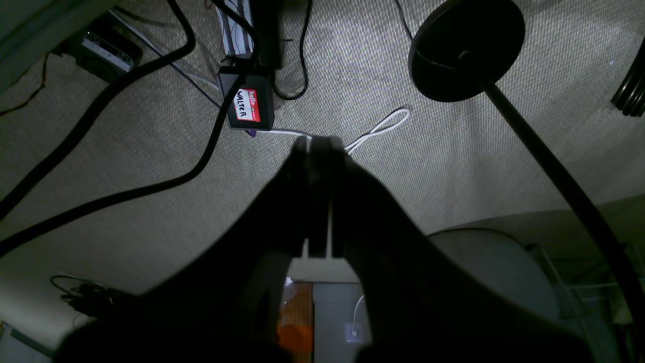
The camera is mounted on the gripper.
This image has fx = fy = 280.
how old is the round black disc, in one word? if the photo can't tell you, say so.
unknown
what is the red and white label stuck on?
it's on a small black box.
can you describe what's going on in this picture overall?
a dark gripper reaches in from the bottom over a greyish, fabric-like surface. there are black cables, a small black box with a red and white label, a thin white cord and a round black disc with a pole attached. the edges of the scene are cluttered and a bit hard to make out.
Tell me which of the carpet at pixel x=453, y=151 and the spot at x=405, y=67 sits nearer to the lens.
the spot at x=405, y=67
